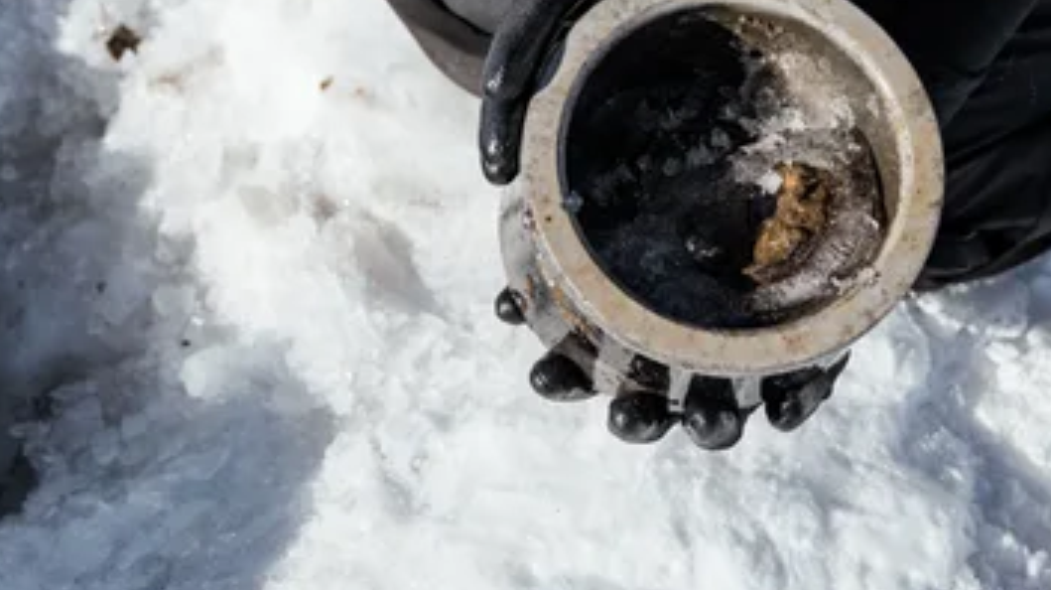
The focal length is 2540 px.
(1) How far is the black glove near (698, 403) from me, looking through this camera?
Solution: Around 91.8 cm.
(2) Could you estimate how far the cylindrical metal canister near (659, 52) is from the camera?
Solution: Around 90.8 cm.
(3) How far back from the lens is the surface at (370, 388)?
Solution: Around 106.0 cm.
